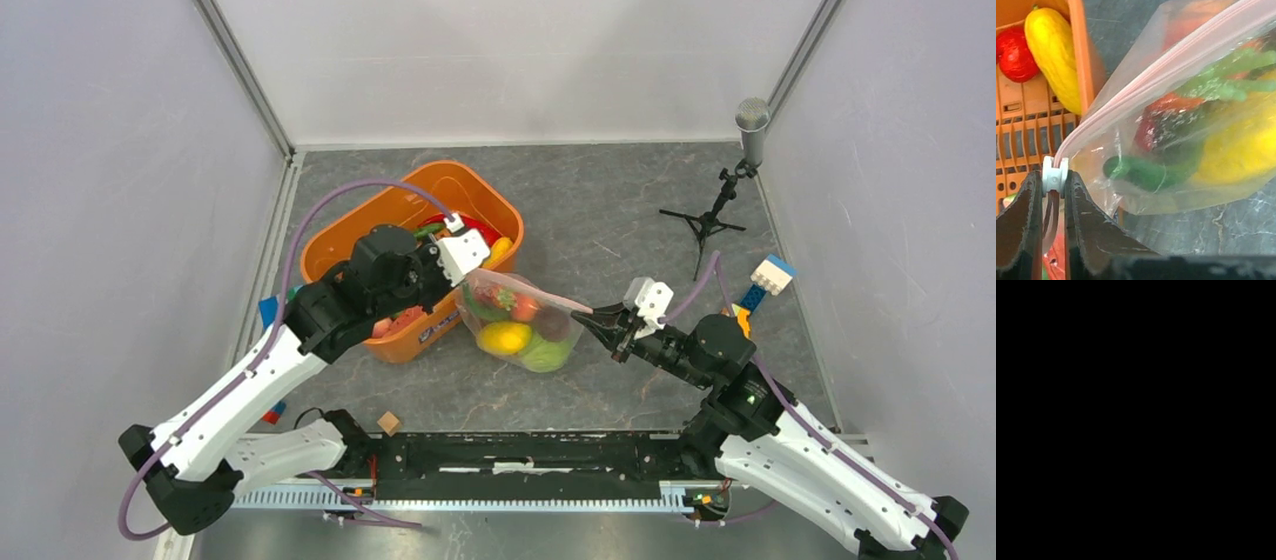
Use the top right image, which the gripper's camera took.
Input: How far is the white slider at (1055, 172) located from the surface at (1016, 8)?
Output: ~276 millimeters
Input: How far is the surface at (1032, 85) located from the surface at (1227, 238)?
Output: ~262 millimeters
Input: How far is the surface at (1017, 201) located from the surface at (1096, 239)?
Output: ~33 millimeters
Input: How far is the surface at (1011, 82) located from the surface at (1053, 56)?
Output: ~106 millimeters
